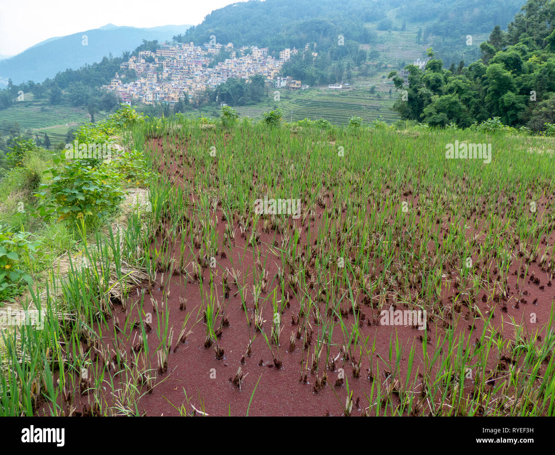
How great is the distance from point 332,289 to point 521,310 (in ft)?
5.56

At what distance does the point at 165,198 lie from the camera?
3977mm

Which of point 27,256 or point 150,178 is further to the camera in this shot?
point 150,178

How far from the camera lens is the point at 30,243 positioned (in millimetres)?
2523

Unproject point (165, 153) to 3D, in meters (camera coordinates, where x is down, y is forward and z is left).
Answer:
(-1.53, 6.56, 2.32)

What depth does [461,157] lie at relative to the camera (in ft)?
24.0

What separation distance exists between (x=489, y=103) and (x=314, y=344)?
30.4 meters

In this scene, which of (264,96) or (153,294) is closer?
(153,294)

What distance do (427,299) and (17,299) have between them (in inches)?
133

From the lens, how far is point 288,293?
2.69 m

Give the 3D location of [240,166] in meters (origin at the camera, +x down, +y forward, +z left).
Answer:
(-1.06, 5.56, 0.64)

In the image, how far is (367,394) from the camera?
193cm

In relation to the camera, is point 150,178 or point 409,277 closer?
point 409,277

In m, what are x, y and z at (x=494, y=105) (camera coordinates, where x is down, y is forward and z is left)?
(-9.56, 24.92, -16.96)

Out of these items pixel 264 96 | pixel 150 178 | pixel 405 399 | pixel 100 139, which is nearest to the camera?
pixel 405 399

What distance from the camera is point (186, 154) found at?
6.44m

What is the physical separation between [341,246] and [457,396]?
1.78 metres

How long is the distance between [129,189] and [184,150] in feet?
6.94

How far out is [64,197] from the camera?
363cm

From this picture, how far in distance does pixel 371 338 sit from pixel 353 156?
5.00m

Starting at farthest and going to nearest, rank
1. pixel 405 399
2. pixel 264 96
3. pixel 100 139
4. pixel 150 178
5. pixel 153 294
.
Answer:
pixel 264 96 → pixel 100 139 → pixel 150 178 → pixel 153 294 → pixel 405 399

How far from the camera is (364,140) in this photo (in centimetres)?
845

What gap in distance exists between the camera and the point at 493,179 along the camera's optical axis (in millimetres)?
5871
